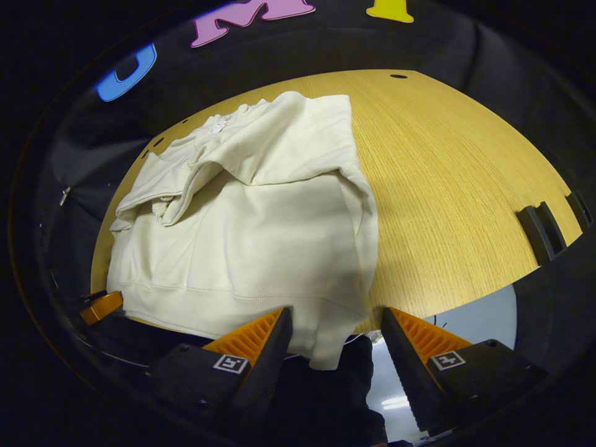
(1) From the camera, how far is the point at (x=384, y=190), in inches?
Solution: 7.7 in
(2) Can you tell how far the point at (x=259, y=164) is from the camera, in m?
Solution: 0.249 m
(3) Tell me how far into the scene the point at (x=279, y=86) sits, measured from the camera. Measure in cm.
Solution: 50.8 cm
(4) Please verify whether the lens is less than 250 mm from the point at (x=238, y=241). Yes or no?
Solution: yes
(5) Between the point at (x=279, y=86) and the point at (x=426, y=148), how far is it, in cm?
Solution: 55.0 cm
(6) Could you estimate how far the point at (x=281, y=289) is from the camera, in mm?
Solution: 162 mm
